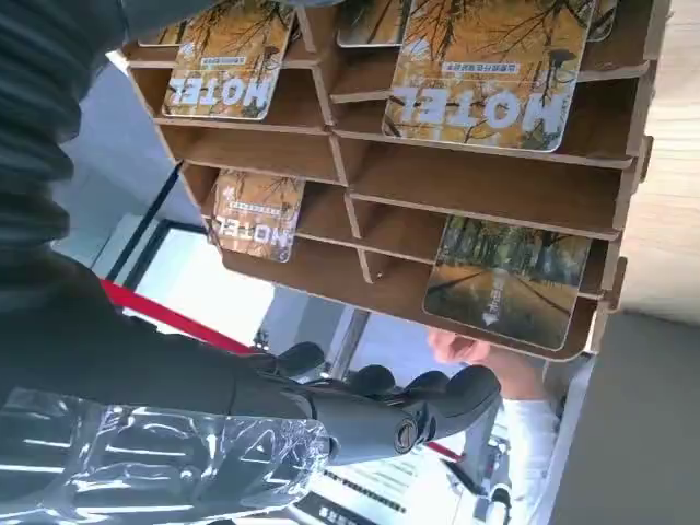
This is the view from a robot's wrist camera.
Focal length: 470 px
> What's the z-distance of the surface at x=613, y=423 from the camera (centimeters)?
36.4 centimetres
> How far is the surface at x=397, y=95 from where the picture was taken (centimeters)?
14.9 centimetres
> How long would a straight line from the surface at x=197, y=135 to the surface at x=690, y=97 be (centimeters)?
24.2 centimetres
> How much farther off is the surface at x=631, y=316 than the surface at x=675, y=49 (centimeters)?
23.8 centimetres
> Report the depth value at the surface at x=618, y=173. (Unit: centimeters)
15.3 centimetres
